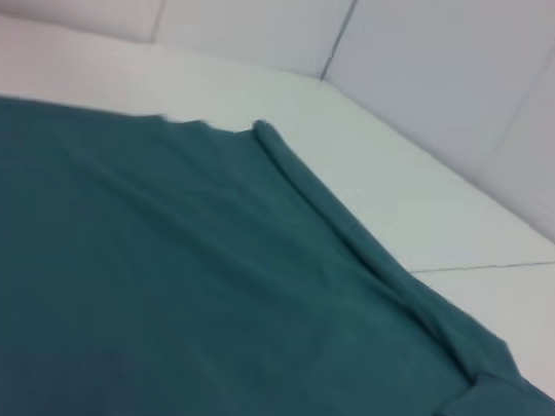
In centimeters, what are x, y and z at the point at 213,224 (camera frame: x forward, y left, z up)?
(54.2, 5.6, -1.4)

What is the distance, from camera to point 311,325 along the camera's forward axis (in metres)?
0.467

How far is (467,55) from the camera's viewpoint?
101.0cm

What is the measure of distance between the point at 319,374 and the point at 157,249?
15.3 centimetres

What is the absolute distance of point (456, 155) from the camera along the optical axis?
1.026 metres

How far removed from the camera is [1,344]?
1.088 feet

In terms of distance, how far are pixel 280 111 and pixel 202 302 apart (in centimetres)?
54.4

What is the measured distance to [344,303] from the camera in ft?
1.683

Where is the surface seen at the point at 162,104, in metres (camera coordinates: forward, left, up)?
(0.764, 0.140, 0.127)

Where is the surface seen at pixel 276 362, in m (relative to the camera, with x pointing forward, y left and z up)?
(0.412, 0.000, -0.102)

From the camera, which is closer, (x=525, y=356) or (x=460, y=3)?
(x=525, y=356)

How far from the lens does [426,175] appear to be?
37.29 inches

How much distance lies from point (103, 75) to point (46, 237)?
1.265ft

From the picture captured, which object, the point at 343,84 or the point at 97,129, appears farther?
the point at 343,84

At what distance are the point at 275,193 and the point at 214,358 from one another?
0.289 m

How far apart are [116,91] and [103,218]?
30.0 centimetres

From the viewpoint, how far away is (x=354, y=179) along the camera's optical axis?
0.799m

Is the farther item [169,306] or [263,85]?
[263,85]

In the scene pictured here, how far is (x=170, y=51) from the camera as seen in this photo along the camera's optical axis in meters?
0.973

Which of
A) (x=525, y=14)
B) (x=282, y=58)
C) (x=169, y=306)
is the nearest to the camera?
(x=169, y=306)

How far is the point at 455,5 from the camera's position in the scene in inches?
40.24

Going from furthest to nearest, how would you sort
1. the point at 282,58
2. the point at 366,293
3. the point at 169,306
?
the point at 282,58 > the point at 366,293 > the point at 169,306

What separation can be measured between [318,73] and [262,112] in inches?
13.82
